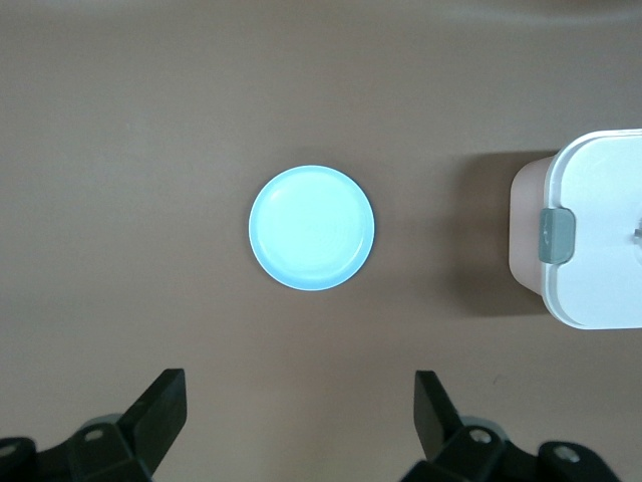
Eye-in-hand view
Under 30 inches from my fingertips to the light blue plate at column 311, row 216?
(A) Yes
(B) No
A
